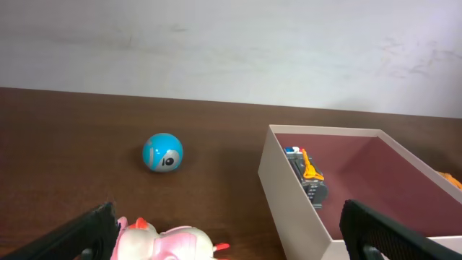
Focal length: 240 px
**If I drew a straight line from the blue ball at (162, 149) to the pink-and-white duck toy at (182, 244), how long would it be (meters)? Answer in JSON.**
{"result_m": 0.153}

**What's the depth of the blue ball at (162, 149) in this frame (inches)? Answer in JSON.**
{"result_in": 13.1}

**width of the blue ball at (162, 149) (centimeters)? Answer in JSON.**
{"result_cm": 5.8}

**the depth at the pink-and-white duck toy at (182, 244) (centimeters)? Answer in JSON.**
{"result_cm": 21.0}

